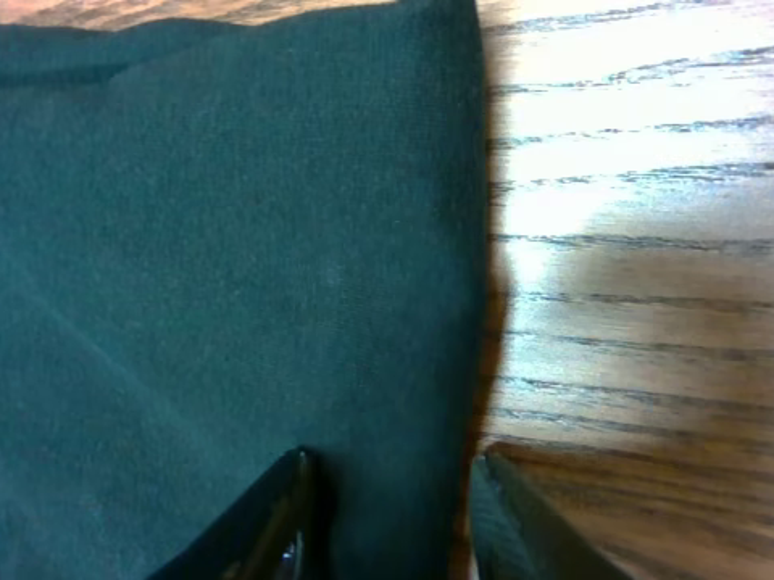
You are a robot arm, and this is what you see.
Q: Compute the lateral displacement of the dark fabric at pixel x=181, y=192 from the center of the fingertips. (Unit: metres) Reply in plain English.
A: 0.045 m to the left.
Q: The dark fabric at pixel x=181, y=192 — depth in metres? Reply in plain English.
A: That's 0.113 m.
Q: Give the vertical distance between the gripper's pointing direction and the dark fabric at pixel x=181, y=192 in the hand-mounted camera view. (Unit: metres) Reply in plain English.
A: 0.043 m up relative to the gripper axis.
